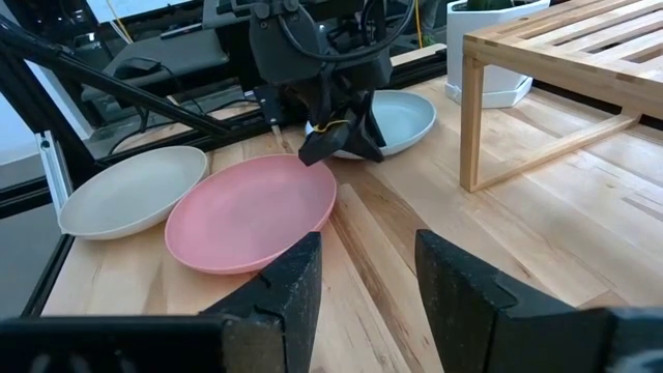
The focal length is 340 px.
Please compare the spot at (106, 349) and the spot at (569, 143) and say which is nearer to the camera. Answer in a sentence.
Between the spot at (106, 349) and the spot at (569, 143), the one that comes first in depth is the spot at (106, 349).
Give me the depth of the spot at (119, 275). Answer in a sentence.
By my estimate, the spot at (119, 275) is 37.3cm from the camera.
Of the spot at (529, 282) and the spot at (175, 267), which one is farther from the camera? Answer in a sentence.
For the spot at (175, 267) versus the spot at (529, 282), the deeper object is the spot at (175, 267).
